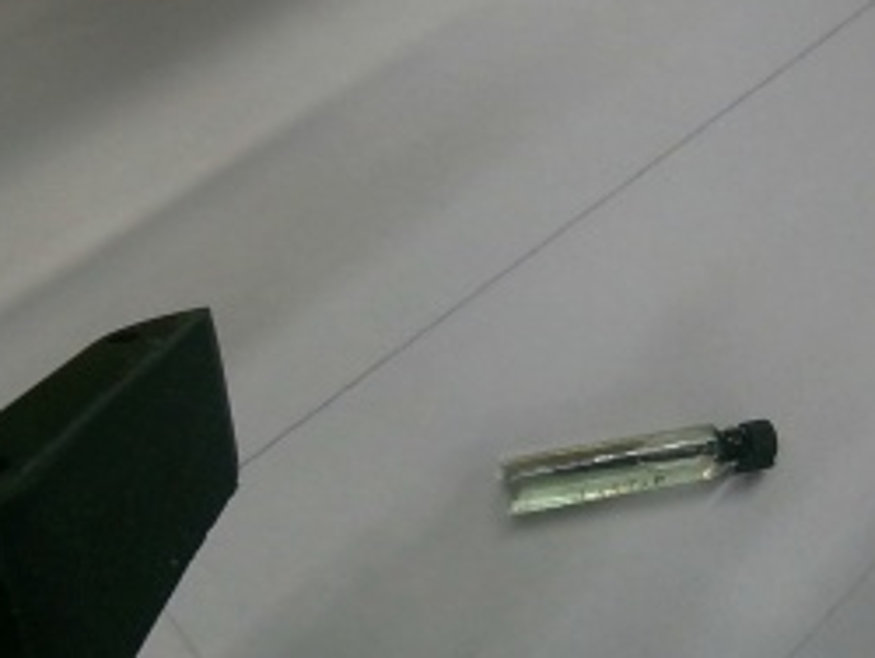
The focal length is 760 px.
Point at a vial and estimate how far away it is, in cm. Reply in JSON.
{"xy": [575, 474], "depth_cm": 13.8}
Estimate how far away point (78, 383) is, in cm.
7.3
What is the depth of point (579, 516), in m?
0.143
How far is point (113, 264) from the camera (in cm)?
15.8
